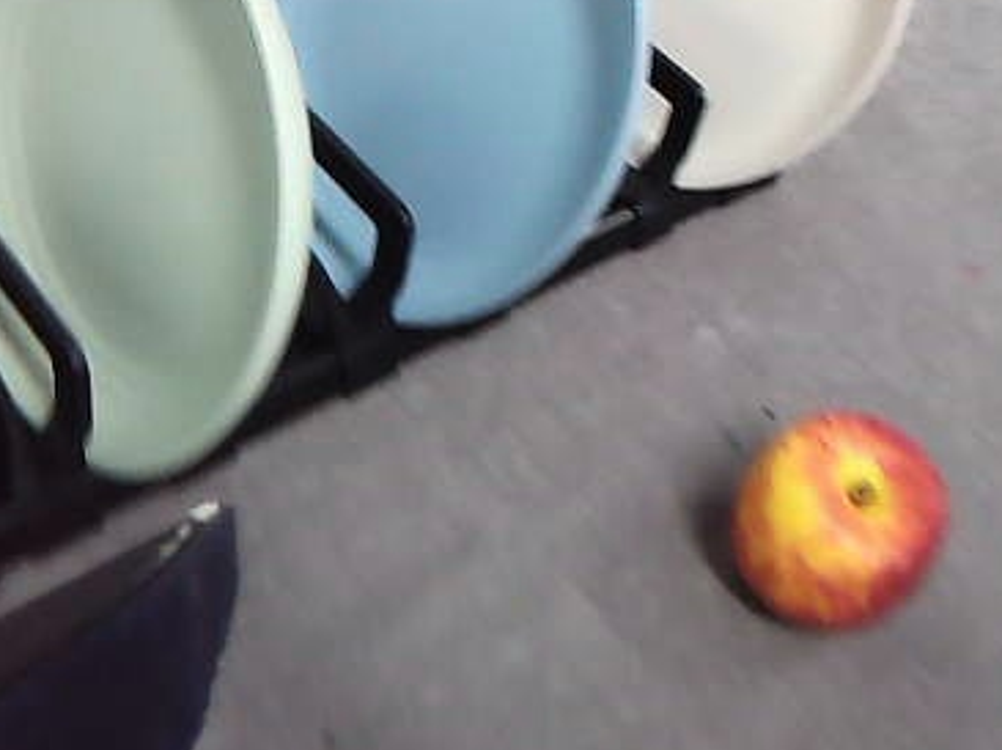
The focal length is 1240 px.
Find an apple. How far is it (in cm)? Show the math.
Position in the image: (841, 515)
Edges: (759, 598), (915, 442)
Size in the image = sqrt((915 - 759)**2 + (598 - 442)**2) = 221 px
Actual size ~ 7.7 cm
Depth = focal length * actual size / size in the image = 1240 * 7.7 / 221 = 43.2 cm
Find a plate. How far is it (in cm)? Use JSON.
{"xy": [108, 97], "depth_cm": 41.9}
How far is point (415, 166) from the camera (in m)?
0.494
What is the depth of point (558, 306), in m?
0.537
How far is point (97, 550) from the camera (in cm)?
41.9
